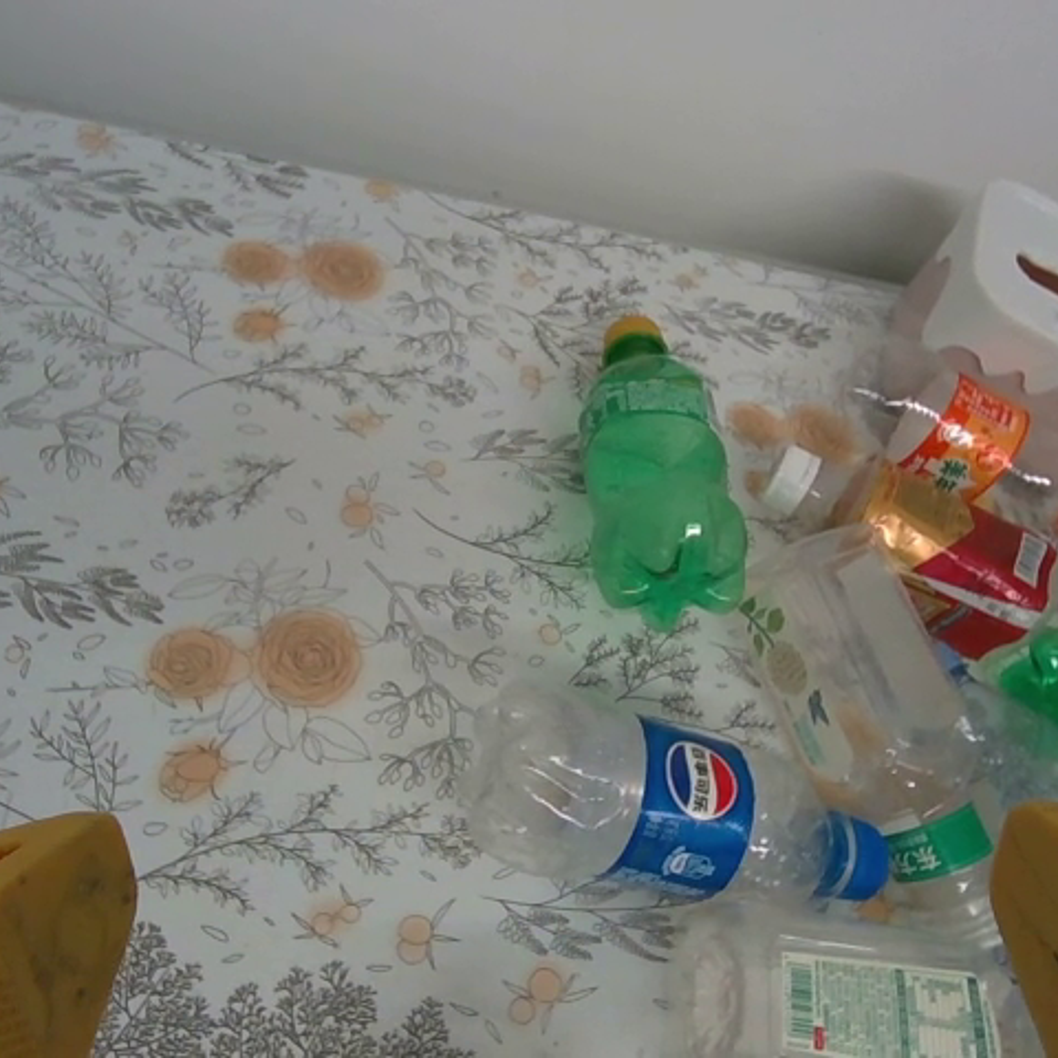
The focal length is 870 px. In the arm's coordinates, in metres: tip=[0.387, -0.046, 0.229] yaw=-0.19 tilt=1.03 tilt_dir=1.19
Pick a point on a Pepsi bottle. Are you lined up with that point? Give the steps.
Pepsi bottle: at (668, 805)
Spot straight below the gripper: (361, 998)
Gap right in the image ≈ 0.085 m
Gap up in the image ≈ 0.051 m
Image right, in the arm's axes = (cos(yaw), sin(yaw)) = (cos(-0.19), sin(-0.19)) = (0.982, -0.189)
Image up, in the arm's axes = (-sin(yaw), cos(yaw)) = (0.189, 0.982)
Move = gap right × image right + gap up × image up = 0.085 × (0.982, -0.189) + 0.051 × (0.189, 0.982) = (0.093, 0.034) m
Target = tip + move = (0.387, -0.046) + (0.093, 0.034) = (0.480, -0.012) m
Length of the move = √(0.093² + 0.034²) = 0.099 m
Lined up (within 0.02 m)? 0.099 ≥ 0.02, so no
